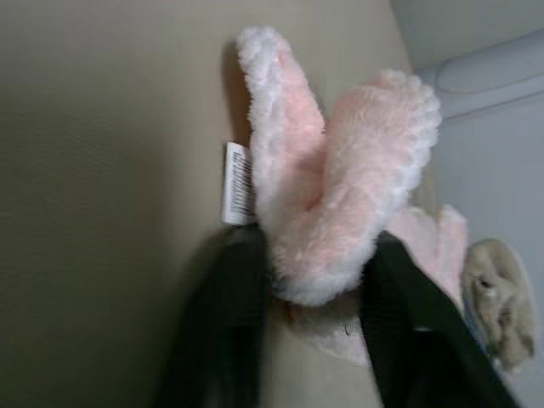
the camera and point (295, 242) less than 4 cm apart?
nope

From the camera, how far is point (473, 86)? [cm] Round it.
92

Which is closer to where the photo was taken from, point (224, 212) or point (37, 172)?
point (37, 172)

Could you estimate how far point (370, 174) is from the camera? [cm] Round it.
8

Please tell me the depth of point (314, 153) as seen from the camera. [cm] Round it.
10

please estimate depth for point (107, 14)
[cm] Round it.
8

